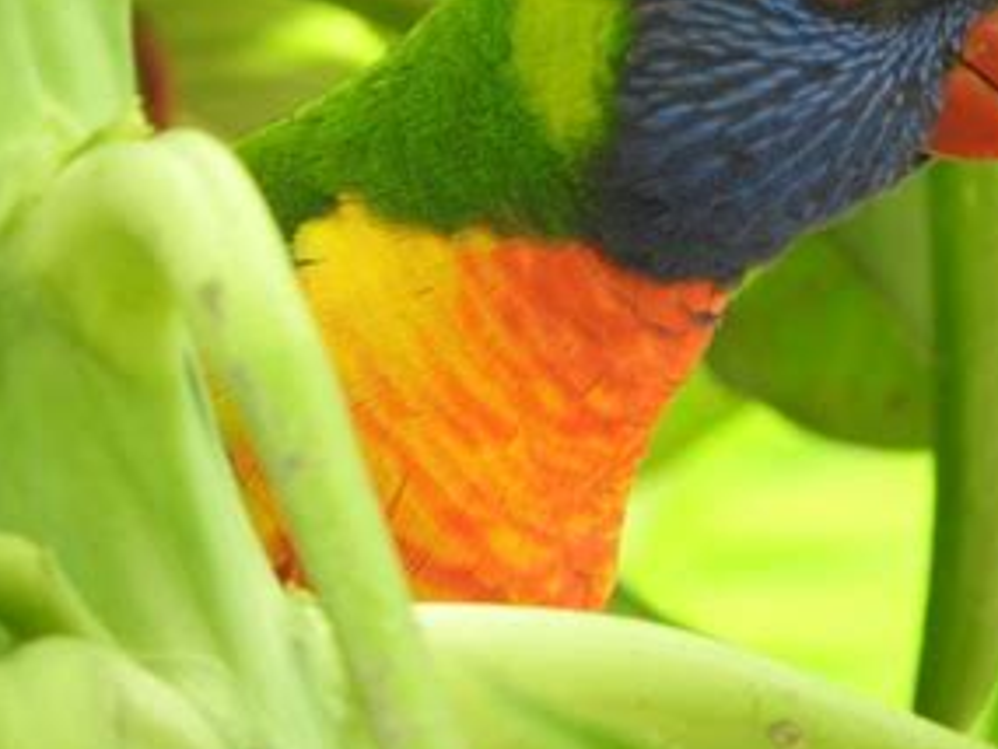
How far away does the green leaf at column 842, row 327 sit from the point where this was shot? Round it. Answer in a sentence.

The green leaf at column 842, row 327 sits 55cm from the camera.

the depth at the rainbow lorikeet? Round it. Answer in a sentence.

In this image, the depth of the rainbow lorikeet is roughly 54cm.

